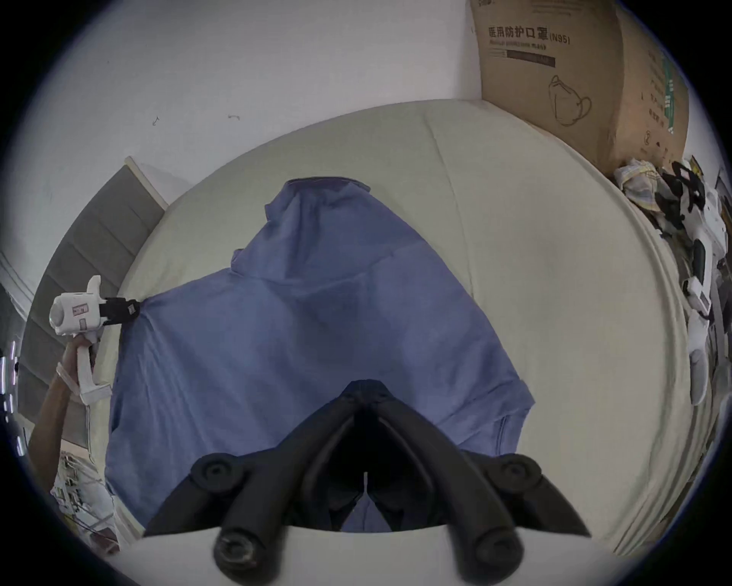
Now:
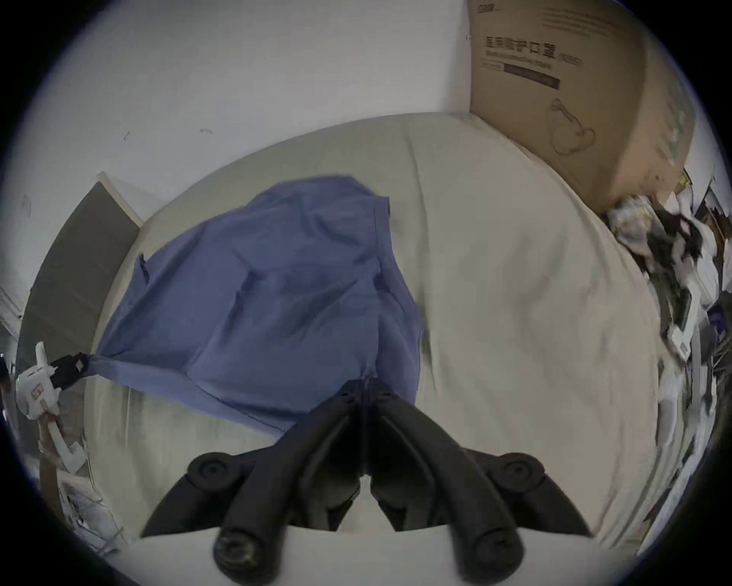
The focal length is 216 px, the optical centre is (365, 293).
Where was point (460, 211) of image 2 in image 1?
[476, 165]
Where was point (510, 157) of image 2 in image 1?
[520, 131]
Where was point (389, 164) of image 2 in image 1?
[409, 137]
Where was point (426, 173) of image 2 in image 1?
[444, 142]
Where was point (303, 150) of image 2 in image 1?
[328, 134]
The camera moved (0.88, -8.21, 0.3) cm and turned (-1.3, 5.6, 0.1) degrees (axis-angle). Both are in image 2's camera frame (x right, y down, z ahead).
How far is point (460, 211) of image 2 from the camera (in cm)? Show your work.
Match in image 1: (476, 165)
Lens distortion: too large to triangulate
Depth ≈ 26.1 cm
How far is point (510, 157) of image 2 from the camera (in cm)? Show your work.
Match in image 1: (520, 131)
Lens distortion: too large to triangulate
Depth ≈ 33.2 cm
